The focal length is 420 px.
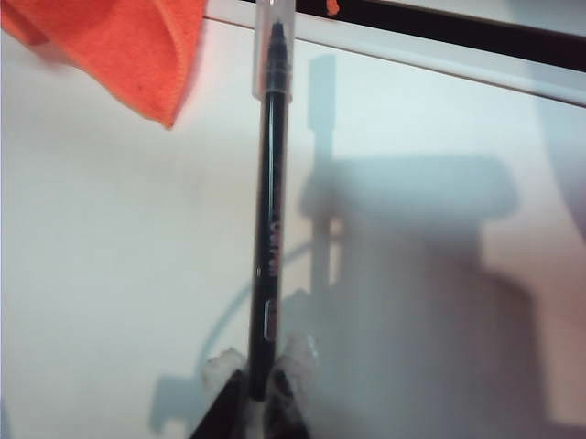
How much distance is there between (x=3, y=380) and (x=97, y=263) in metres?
0.073

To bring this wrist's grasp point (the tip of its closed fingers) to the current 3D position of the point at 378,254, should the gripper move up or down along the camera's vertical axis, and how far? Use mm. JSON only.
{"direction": "up", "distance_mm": 22}

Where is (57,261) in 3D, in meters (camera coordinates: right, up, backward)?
(-0.121, -0.022, -0.210)

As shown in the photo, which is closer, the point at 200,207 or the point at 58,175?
the point at 200,207

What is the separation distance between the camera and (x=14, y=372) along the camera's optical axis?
0.201 m

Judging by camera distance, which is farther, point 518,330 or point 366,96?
point 366,96

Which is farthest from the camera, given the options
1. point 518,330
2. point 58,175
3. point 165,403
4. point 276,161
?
point 58,175

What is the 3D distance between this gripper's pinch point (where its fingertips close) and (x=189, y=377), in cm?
9.5

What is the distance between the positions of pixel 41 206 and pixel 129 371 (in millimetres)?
103

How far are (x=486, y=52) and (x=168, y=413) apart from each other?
0.203 metres

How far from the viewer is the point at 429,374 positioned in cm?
15.4

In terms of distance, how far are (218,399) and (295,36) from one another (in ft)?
0.575

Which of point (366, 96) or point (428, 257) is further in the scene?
point (366, 96)

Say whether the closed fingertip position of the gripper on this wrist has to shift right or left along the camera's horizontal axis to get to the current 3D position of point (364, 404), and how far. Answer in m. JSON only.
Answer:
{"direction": "right", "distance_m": 0.034}

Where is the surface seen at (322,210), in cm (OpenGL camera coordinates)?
(1.1, 0.3, -17.9)

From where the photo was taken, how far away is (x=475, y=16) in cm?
18.2

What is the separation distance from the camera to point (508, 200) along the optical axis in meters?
0.161

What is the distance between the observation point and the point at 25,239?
0.219 m

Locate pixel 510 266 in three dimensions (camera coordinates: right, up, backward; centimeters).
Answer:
(7.9, -1.8, -15.5)

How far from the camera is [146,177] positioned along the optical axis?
208 mm

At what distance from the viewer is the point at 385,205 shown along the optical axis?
0.173m

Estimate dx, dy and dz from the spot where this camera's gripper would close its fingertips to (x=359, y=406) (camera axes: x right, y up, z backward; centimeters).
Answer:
(3.2, -3.4, -6.2)

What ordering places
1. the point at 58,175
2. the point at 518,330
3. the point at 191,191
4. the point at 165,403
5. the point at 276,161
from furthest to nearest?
1. the point at 58,175
2. the point at 191,191
3. the point at 165,403
4. the point at 518,330
5. the point at 276,161

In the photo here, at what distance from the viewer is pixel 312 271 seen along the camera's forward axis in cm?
17.4

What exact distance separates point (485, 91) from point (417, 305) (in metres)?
0.092

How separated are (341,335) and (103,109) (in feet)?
0.566

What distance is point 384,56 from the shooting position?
189 mm
